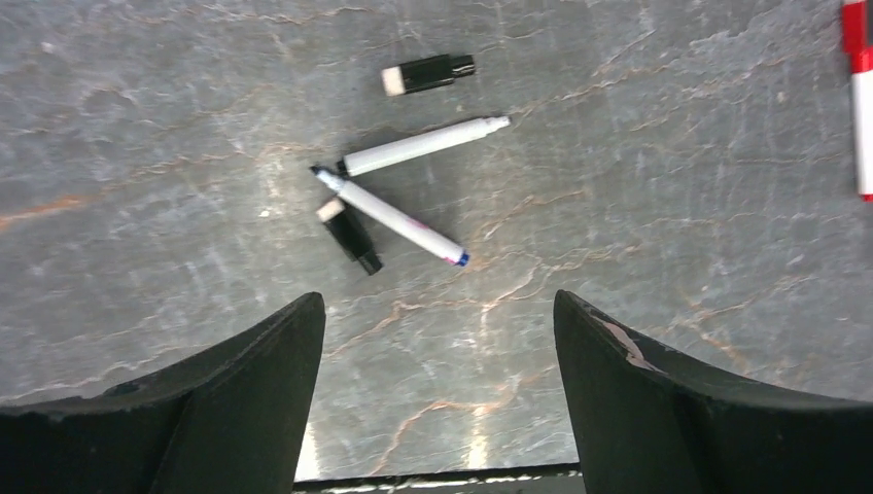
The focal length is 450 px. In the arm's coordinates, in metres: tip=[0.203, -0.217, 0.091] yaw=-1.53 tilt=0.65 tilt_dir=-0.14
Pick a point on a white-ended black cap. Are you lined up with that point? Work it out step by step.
White-ended black cap: pixel (431, 72)
Going straight down, the gripper lands at: (417, 247)
Gap right in the image: about 0.006 m
Gap up in the image: about 0.081 m
Image right, in the arm's axes = (cos(yaw), sin(yaw)) = (cos(-1.53), sin(-1.53)) = (0.041, -0.999)
Image up, in the arm's axes = (-sin(yaw), cos(yaw)) = (0.999, 0.041)
Move = gap right * image right + gap up * image up = 0.006 * (0.041, -0.999) + 0.081 * (0.999, 0.041) = (0.081, -0.003) m
Target = tip + move = (0.203, -0.217) + (0.081, -0.003) = (0.284, -0.220) m
Length of the move = sqrt(0.081^2 + (-0.003)^2) = 0.081 m
Lined up (within 0.02 m)? 0.081 >= 0.02, so no
